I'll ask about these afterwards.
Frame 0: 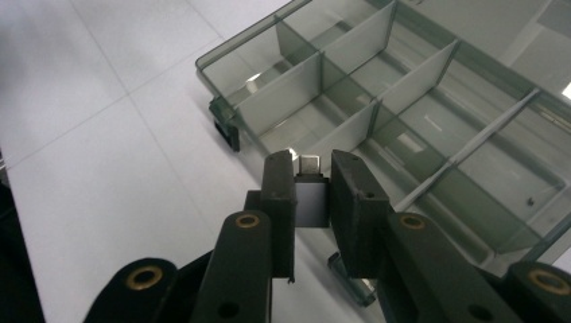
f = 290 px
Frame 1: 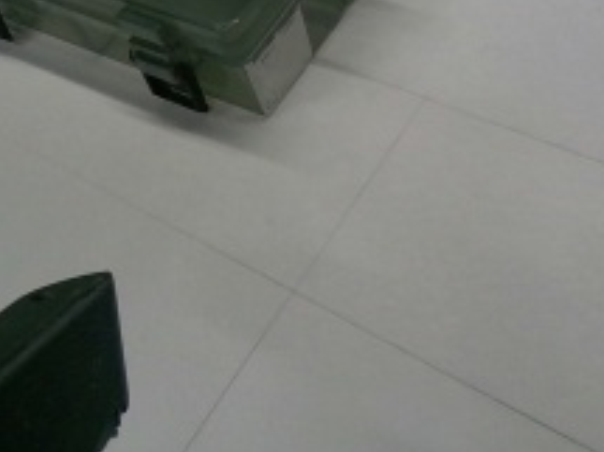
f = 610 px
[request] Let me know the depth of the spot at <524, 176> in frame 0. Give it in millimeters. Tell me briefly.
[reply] The camera is 169 millimetres from the spot at <524, 176> in frame 0.
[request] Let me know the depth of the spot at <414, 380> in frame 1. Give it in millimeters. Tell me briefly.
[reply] Approximately 186 millimetres.
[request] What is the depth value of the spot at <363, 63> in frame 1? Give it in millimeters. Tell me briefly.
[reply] It's 254 millimetres away.
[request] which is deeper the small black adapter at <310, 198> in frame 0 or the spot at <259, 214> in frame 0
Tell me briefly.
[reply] Looks like the small black adapter at <310, 198> in frame 0.
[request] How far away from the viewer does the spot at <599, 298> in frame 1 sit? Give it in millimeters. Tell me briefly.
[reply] The camera is 184 millimetres from the spot at <599, 298> in frame 1.
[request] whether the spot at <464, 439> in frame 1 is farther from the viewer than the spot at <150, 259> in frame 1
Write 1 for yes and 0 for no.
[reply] 0
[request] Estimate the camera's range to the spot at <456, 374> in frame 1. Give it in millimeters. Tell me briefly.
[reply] Around 184 millimetres.
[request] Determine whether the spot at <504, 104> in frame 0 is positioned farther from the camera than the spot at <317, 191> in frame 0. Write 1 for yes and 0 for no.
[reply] 1
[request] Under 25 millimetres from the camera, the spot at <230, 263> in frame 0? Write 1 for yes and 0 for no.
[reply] 0
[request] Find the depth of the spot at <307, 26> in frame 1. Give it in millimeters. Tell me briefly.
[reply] I'd estimate 247 millimetres.
